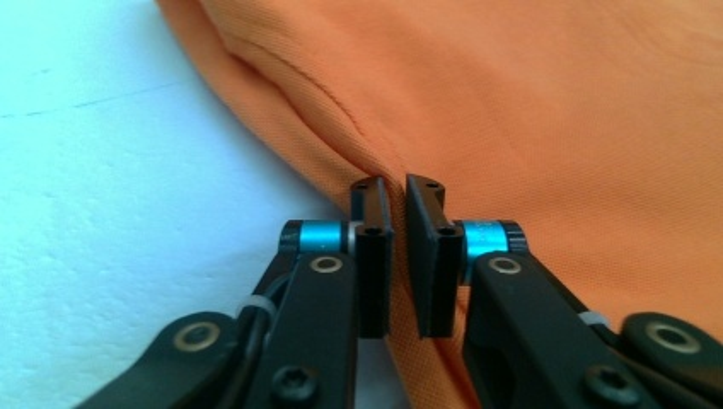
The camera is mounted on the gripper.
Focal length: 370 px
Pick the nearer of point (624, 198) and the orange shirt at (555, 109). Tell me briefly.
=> Pretty sure it's point (624, 198).
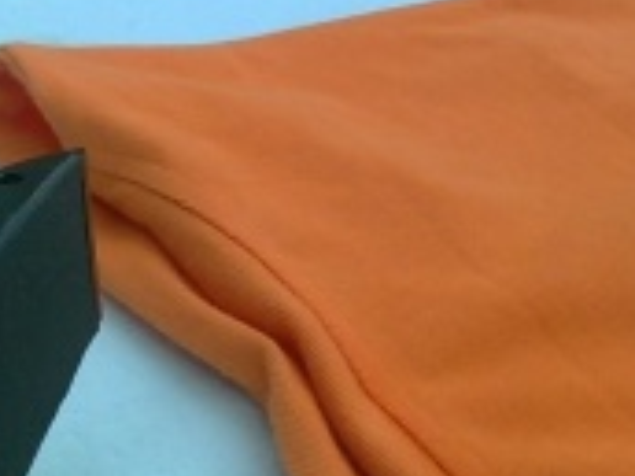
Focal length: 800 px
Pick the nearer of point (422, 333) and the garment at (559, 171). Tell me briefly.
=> Pretty sure it's point (422, 333).
